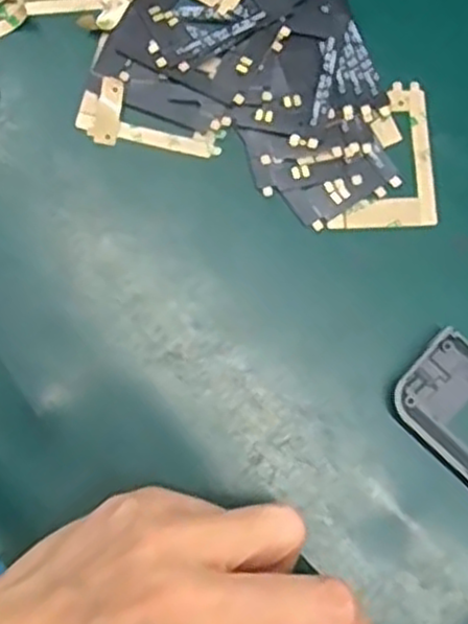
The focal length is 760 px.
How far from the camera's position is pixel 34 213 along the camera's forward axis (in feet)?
0.896

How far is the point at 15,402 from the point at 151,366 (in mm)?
49

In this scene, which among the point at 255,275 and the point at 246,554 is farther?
the point at 255,275

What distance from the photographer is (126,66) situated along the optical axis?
28.0 cm

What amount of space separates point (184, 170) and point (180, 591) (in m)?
0.144

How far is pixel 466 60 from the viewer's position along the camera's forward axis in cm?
29.3

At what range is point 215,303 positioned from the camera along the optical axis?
0.899 ft

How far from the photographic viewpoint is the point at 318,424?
271 millimetres

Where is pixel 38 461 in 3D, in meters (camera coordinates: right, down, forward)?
(-0.067, 0.051, 0.258)

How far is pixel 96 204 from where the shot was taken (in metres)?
0.276

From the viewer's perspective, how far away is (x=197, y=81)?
28.1 cm

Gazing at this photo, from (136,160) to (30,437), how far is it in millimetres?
107

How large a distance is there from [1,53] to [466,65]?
0.178m

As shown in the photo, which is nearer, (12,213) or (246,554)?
(246,554)

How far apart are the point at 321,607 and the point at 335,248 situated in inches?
4.77

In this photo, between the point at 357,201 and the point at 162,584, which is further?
the point at 357,201

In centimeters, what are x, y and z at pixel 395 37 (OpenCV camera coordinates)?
(6.1, -10.5, 29.0)

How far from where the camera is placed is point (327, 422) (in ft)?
0.891

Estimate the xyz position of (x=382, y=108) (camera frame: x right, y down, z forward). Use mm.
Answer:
(55, -76, 283)

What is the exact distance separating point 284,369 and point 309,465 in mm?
34

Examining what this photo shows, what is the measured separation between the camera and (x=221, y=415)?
269mm
